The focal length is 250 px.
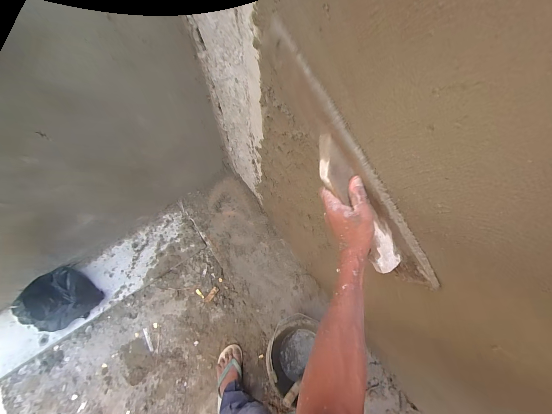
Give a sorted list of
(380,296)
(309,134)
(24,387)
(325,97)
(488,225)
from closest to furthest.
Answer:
(488,225) < (325,97) < (309,134) < (380,296) < (24,387)

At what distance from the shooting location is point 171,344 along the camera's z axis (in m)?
1.23

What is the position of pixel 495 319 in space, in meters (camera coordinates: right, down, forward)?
(0.333, 0.170, 0.381)

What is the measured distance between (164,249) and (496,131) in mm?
1443

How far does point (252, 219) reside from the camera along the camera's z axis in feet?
4.58

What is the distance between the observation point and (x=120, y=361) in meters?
1.19

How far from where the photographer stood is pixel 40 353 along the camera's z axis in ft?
3.88

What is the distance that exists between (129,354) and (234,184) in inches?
39.23

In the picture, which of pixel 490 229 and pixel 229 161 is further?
pixel 229 161

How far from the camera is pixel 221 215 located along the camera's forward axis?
1.42 m

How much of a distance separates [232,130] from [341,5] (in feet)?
2.66

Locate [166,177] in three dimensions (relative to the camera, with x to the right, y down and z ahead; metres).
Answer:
(-0.644, -0.174, 1.476)

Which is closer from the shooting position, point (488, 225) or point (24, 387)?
point (488, 225)

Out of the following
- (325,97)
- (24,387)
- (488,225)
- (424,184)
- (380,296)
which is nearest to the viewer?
(488,225)

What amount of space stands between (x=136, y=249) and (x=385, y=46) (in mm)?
1480

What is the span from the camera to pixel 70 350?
1.20m

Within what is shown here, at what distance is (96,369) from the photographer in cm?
120.7

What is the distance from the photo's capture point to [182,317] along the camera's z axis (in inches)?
50.23

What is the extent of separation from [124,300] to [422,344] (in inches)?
53.36

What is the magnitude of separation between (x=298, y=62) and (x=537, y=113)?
0.31m

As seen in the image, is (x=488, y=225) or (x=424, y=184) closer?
(x=488, y=225)

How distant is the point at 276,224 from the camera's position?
4.224 feet

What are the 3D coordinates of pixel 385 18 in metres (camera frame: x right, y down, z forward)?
(0.113, -0.194, 0.258)
